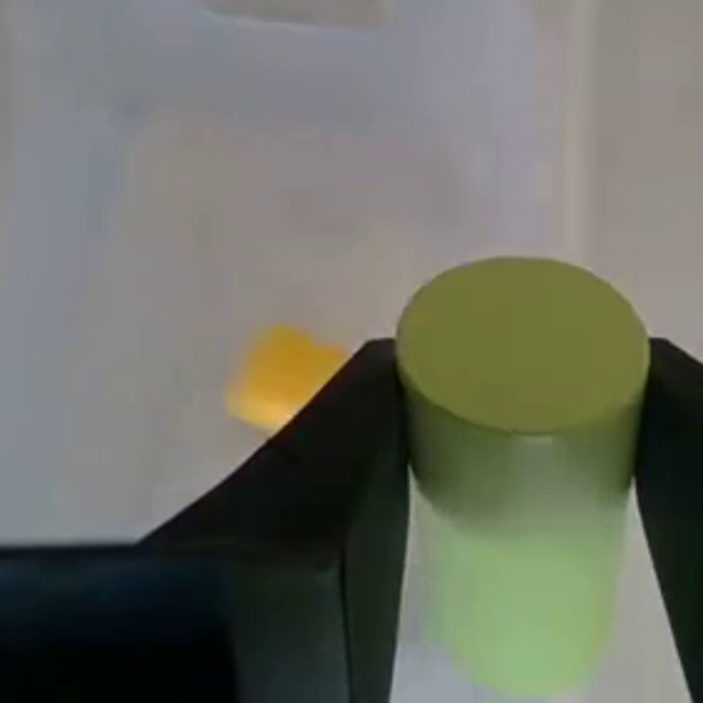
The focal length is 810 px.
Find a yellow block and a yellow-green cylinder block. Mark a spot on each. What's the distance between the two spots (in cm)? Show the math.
Yellow block: at (281, 378), depth: about 22.8 cm
Yellow-green cylinder block: at (522, 406), depth: about 8.8 cm
Gap across the image: about 5.6 cm
Depth gap = 22.8 - 8.8 = 14.0 cm
Total distance = sqrt(gap across the image^2 + depth gap^2) = sqrt(5.6^2 + 14.0^2) = 15.1 cm
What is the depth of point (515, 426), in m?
0.086
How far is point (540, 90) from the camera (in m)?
0.307
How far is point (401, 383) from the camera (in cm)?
9.0
